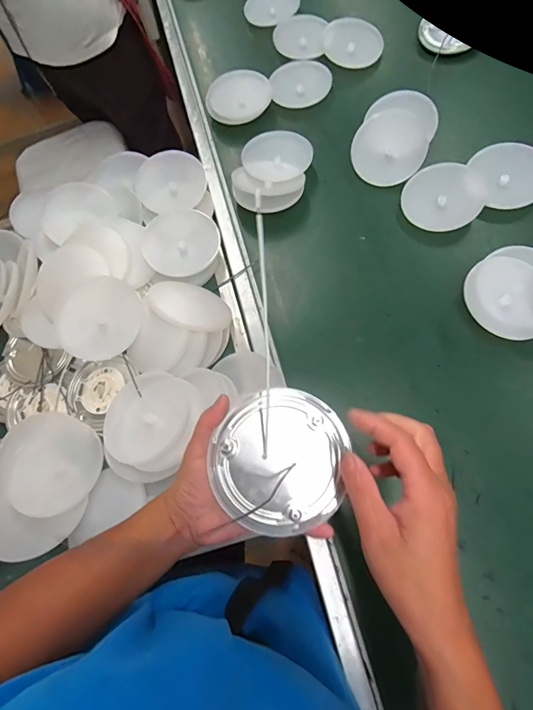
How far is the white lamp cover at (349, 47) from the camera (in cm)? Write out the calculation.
Opposite edges: (322, 43), (384, 43)
Real size ≈ 11.5 cm
Size in pixels = 384 − 322 = 62 px
Focal length ≈ 380 px
Depth = focal length × real size / size in pixels = 380 × 11.5 / 62 = 70.5 cm
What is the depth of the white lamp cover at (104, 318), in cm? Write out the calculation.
Opposite edges: (57, 318), (142, 318)
Real size ≈ 11.0 cm
Size in pixels = 142 − 57 = 85 px
Depth = focal length × real size / size in pixels = 380 × 11.0 / 85 = 49.2 cm
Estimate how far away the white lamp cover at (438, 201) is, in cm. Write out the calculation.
Opposite edges: (400, 196), (486, 196)
Real size ≈ 12.8 cm
Size in pixels = 486 − 400 = 86 px
Depth = focal length × real size / size in pixels = 380 × 12.8 / 86 = 56.6 cm
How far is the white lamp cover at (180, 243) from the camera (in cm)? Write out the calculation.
Opposite edges: (141, 247), (220, 247)
Real size ≈ 11.3 cm
Size in pixels = 220 − 141 = 79 px
Depth = focal length × real size / size in pixels = 380 × 11.3 / 79 = 54.4 cm
